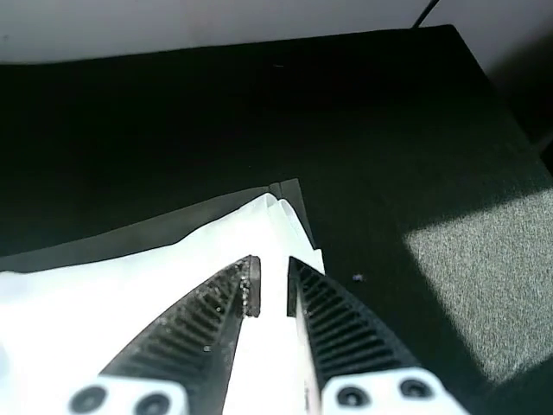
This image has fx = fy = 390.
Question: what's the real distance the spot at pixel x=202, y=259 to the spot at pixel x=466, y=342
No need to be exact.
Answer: about 18 centimetres

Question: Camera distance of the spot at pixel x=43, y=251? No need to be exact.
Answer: about 22 centimetres

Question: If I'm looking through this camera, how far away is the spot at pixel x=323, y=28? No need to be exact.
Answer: about 34 centimetres

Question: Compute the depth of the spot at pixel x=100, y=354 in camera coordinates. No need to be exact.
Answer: about 20 centimetres

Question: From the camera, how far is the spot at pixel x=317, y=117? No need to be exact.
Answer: about 31 centimetres

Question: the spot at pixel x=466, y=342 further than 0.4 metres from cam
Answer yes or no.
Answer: no

